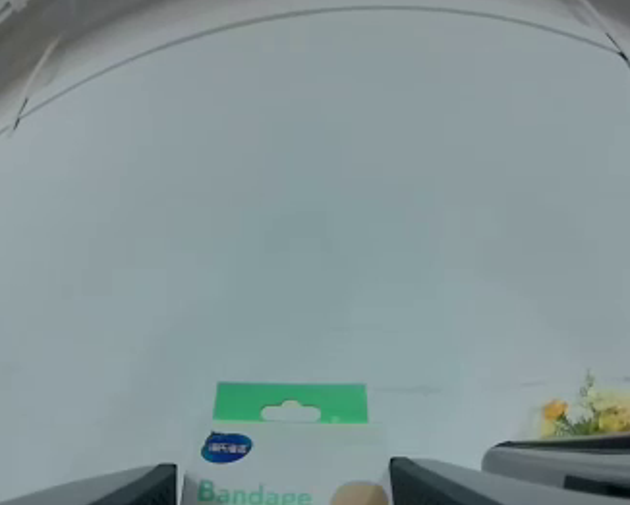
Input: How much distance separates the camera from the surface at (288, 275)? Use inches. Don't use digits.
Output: twenty-one inches
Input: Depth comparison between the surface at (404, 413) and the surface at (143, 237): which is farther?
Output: the surface at (143, 237)
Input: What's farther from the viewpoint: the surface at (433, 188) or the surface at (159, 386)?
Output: the surface at (433, 188)
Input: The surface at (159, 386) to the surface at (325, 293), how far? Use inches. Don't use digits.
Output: fourteen inches
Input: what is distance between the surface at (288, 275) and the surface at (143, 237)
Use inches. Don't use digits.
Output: fourteen inches
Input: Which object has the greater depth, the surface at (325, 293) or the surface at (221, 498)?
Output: the surface at (325, 293)
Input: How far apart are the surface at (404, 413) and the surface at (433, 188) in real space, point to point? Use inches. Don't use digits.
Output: sixteen inches
